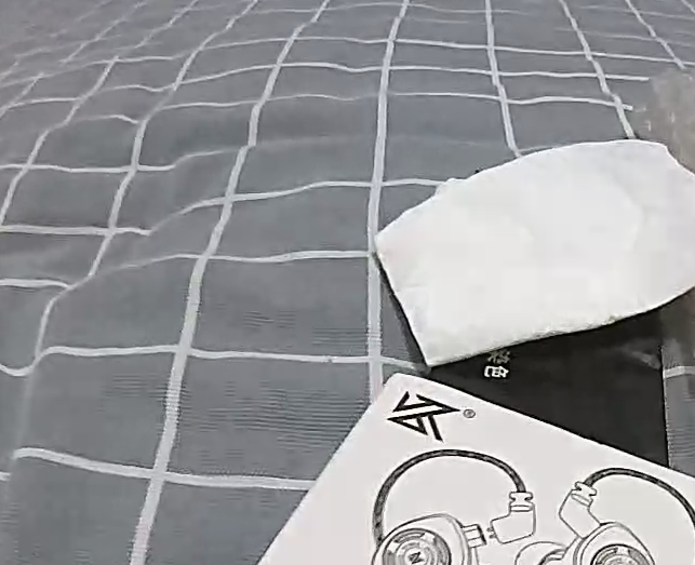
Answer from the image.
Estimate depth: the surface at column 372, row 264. 19.0 centimeters
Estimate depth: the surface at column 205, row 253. 20.1 centimeters
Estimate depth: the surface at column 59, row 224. 23.2 centimeters
